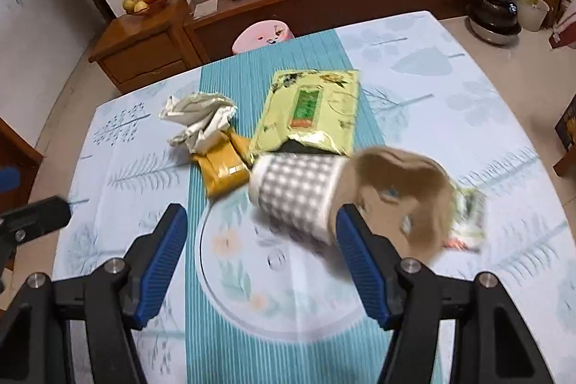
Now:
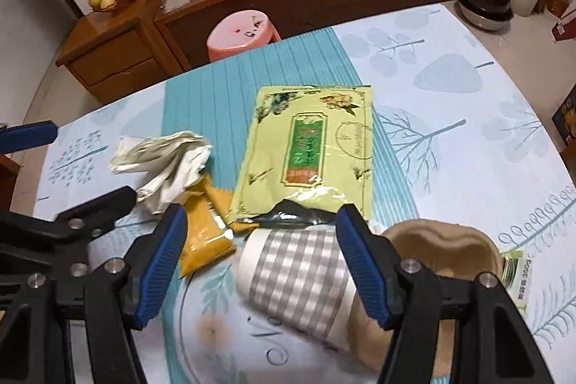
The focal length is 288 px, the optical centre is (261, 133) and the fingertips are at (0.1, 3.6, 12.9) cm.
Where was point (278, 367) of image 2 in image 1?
[276, 271]
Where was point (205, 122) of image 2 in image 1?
[232, 93]
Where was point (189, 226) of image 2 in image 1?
[218, 162]
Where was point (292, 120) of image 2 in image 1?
[297, 90]
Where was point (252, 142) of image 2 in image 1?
[267, 105]
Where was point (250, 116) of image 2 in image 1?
[266, 89]
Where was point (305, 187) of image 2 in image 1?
[303, 131]
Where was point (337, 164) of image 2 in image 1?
[328, 118]
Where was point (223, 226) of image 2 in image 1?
[242, 161]
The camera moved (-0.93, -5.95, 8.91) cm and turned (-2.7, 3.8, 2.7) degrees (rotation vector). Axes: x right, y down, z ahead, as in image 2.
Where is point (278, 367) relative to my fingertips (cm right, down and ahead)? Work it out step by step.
Match in image 1: (276, 271)
Lens distortion: too large to triangulate
Depth ≈ 16.1 cm
Right of the camera ≈ 1.2 cm
Down from the camera ≈ 17.4 cm
From the fingertips = (right, down, depth) − fingertips = (1.2, 17.4, 16.1) − (0.1, 3.6, 12.9) = (1.1, 13.8, 3.2) cm
Would the fingertips close on that exact spot? no
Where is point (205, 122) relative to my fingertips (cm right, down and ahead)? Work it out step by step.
Match in image 1: (232, 93)
Lens distortion: small
Corrected for the turn = (232, 93) rotated by (2.7, -3.8, -2.7) degrees = (210, 81)
Shift in y = 81 − 122 = -41 px
Pixels from centre = 81 − 133 = -52 px
Depth = (focal length × move down − pixels from centre × move ahead) ÷ shift = (288 × (-5.95) − (-52) × 8.91) ÷ (-41) = (-1713.6 − (-463.32)) ÷ (-41) = -1250.28 ÷ (-41) = 30.5 cm
Right of the camera ≈ -6.1 cm
Down from the camera ≈ -1.2 cm
From the fingertips = (right, down, depth) − fingertips = (-6.1, -1.2, 30.5) − (0.1, 3.6, 12.9) = (-6.2, -4.8, 17.6) cm
Would the fingertips close on that exact spot? no
